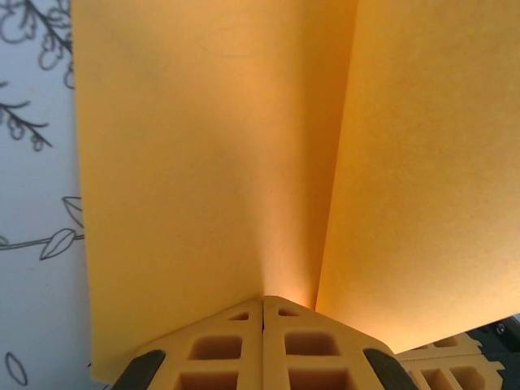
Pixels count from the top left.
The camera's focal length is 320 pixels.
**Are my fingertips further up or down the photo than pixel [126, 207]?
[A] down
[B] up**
A

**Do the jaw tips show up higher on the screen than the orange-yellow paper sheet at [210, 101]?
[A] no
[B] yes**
A

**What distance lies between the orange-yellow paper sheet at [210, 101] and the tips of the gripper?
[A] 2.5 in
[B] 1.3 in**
A

